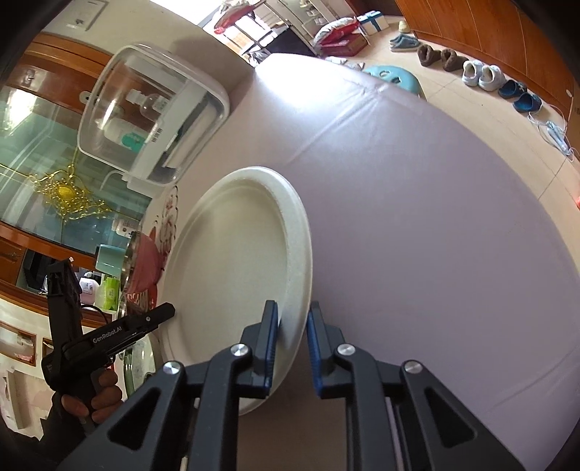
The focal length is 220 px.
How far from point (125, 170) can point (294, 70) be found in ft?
1.27

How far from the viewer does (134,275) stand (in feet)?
1.00

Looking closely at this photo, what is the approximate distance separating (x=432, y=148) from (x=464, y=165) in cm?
2.6

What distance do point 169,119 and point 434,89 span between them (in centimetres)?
132.3

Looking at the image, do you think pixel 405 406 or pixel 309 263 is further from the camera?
pixel 309 263

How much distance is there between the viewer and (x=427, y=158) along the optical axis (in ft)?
0.39

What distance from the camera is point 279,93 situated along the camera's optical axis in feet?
0.89

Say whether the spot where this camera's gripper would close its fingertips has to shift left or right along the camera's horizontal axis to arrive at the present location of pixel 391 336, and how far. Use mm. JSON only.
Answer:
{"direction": "right", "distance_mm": 56}

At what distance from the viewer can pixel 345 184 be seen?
158 mm

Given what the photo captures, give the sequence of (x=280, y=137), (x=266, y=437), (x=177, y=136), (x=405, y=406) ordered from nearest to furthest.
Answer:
(x=405, y=406) → (x=266, y=437) → (x=280, y=137) → (x=177, y=136)

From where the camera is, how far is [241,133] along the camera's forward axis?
0.980 feet

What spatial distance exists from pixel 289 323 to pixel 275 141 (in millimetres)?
205

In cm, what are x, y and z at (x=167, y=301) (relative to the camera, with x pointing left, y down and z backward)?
(15.3, 6.4, -24.0)

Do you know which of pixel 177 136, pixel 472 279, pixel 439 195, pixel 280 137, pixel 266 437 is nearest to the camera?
pixel 472 279

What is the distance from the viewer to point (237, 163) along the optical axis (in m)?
0.28

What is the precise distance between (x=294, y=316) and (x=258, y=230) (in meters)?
0.08

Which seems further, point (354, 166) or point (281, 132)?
point (281, 132)

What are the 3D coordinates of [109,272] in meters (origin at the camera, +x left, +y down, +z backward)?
(0.696, 0.087, -0.636)

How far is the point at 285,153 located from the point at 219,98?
0.24m

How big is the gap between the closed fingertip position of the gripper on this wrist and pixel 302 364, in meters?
0.05

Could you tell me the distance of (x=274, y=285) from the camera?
0.14 metres

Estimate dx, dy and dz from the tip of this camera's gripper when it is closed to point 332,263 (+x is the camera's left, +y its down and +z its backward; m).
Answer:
(-0.027, -0.027, -0.019)

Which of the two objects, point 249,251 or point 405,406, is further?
point 249,251

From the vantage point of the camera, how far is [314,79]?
22.6cm

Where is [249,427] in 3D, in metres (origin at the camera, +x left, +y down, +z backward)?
(0.037, 0.160, -0.149)

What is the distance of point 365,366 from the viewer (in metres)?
0.07

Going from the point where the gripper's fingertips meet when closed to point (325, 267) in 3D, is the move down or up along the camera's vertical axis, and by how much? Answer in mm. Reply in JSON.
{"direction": "up", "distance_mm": 24}
